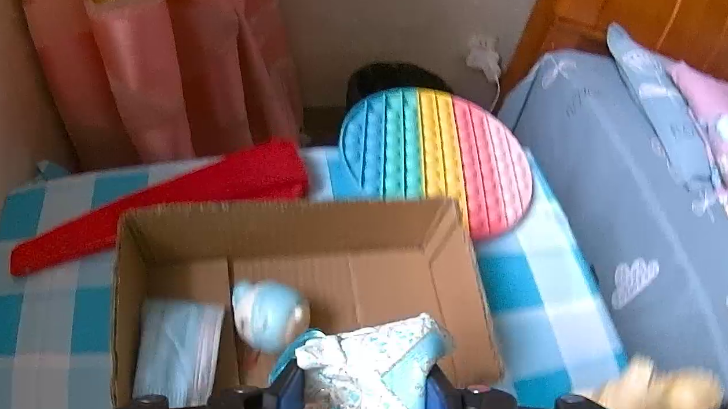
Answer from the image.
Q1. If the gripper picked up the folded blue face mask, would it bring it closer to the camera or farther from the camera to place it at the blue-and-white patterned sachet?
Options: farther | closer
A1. closer

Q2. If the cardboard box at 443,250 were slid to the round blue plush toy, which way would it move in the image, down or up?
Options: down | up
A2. down

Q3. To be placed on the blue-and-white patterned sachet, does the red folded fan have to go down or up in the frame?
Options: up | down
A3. down

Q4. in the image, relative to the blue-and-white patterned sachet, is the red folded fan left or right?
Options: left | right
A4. left

